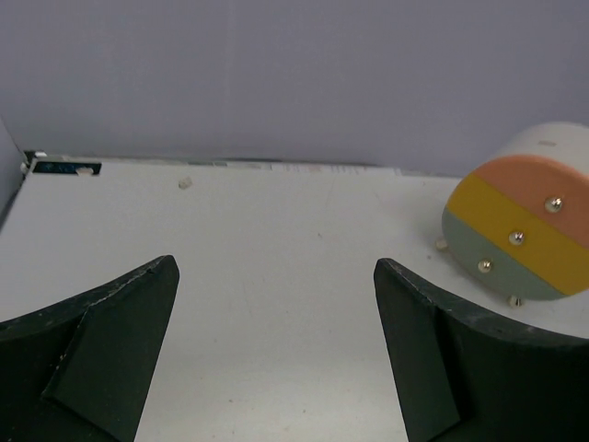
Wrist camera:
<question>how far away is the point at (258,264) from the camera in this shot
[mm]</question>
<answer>Approximately 588 millimeters.</answer>
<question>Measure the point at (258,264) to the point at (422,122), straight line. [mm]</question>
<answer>Approximately 461 millimeters.</answer>
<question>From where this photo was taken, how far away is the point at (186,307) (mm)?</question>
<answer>Approximately 520 millimeters.</answer>
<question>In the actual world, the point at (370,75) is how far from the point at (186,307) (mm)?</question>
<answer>Approximately 505 millimeters.</answer>
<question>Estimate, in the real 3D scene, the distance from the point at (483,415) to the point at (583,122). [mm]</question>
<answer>Approximately 1007 millimeters.</answer>
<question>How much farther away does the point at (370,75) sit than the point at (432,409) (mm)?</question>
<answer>Approximately 561 millimeters.</answer>
